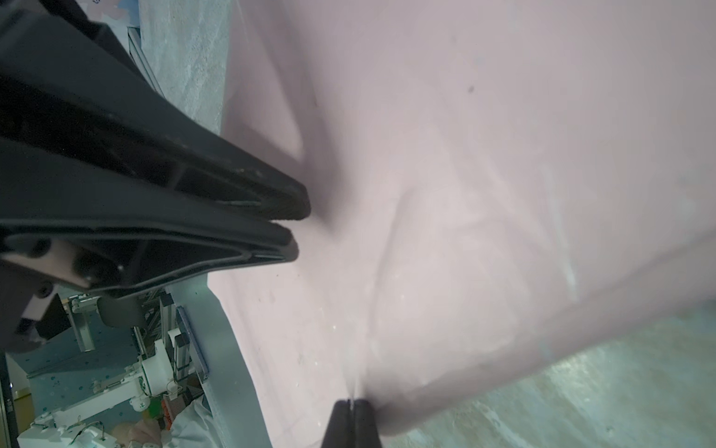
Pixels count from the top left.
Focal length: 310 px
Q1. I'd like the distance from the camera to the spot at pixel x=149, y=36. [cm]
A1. 46.1 centimetres

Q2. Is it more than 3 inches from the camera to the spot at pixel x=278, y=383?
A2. yes

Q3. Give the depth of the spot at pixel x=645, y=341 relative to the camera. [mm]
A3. 107 millimetres

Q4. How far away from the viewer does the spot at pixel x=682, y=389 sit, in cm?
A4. 10.2 centimetres

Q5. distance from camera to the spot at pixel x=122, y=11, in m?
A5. 0.522 metres

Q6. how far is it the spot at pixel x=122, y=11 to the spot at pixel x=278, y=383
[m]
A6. 0.649 metres

